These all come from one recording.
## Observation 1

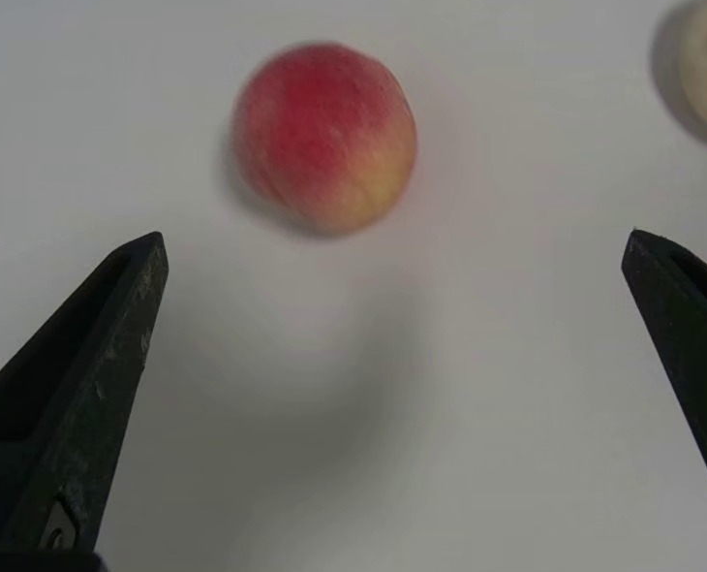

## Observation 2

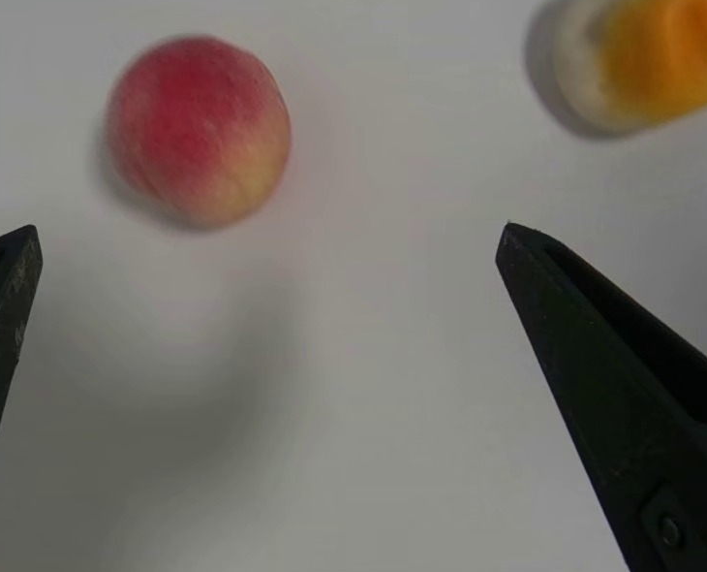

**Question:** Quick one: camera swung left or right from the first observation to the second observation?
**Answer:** right

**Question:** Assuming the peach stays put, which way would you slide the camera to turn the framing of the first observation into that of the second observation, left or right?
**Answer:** right

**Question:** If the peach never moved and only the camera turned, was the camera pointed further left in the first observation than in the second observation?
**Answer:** yes

